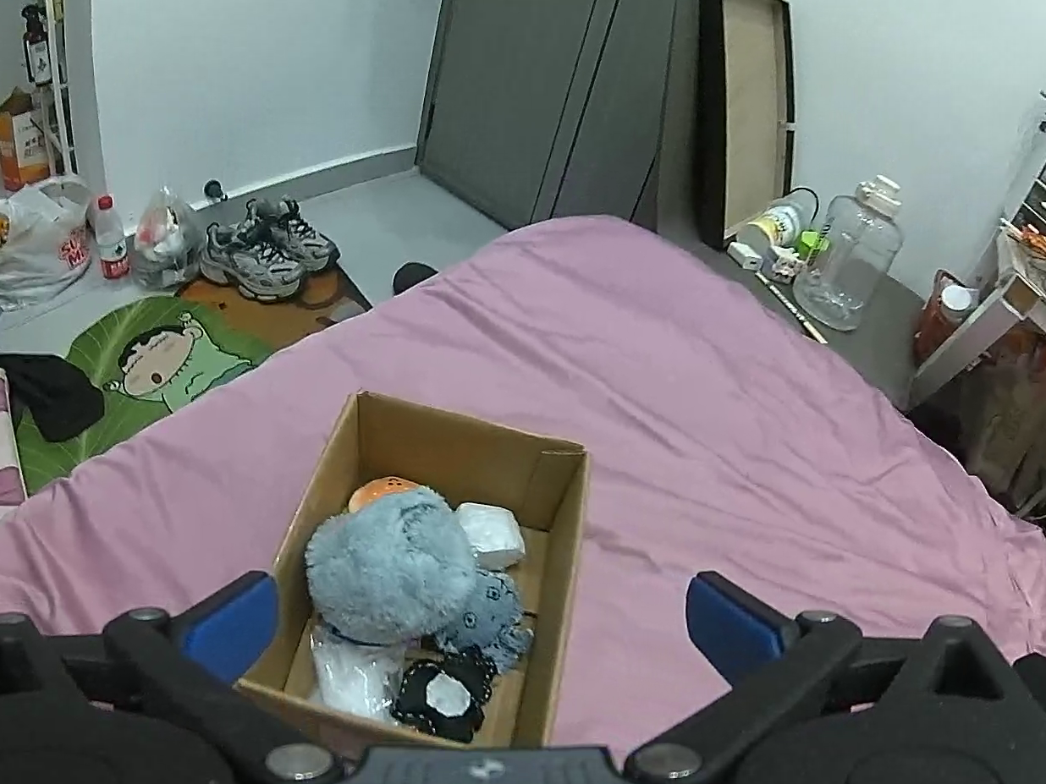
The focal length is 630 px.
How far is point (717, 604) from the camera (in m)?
0.119
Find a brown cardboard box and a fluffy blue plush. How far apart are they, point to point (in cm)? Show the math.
Brown cardboard box: at (459, 456), depth ≈ 41.3 cm
Fluffy blue plush: at (389, 567), depth ≈ 30.7 cm
Difference across the image ≈ 6.0 cm
Depth difference = 41.3 - 30.7 = 10.6 cm
Distance = sqrt(difference across the image^2 + depth difference^2) = sqrt(6.0^2 + 10.6^2) = 12.2 cm
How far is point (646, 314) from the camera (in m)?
0.652
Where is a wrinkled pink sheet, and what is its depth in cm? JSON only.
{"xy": [742, 448], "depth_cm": 55.1}
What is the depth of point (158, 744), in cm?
5.6
